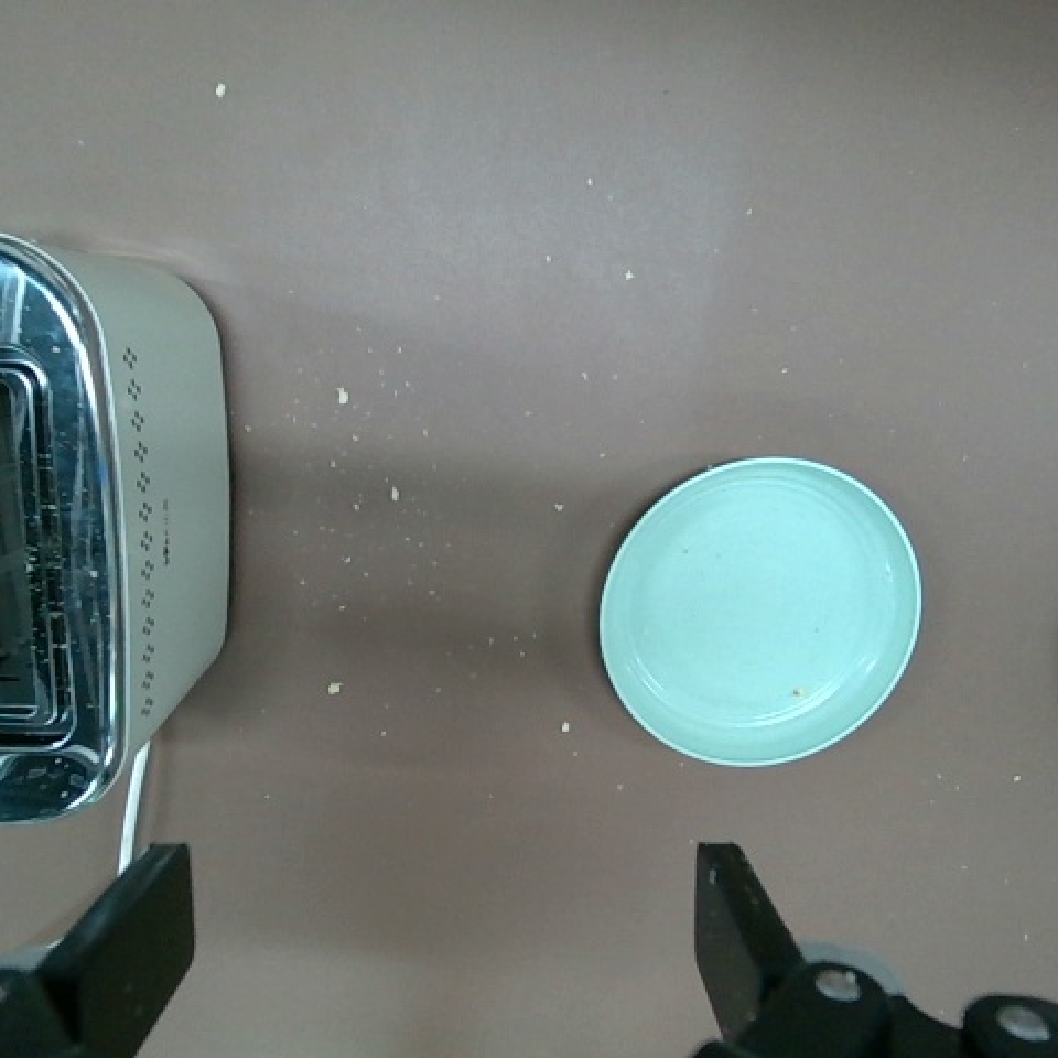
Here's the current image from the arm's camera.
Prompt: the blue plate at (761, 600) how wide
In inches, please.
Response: Side to side, the width of the blue plate at (761, 600) is about 7.9 inches.

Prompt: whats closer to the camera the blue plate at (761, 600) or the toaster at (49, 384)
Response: Of the blue plate at (761, 600) and the toaster at (49, 384), the shallower in depth is the toaster.

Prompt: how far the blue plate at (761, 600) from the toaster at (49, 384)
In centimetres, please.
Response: A string stretched from the blue plate at (761, 600) to the toaster at (49, 384) would measure 41.1 centimetres.

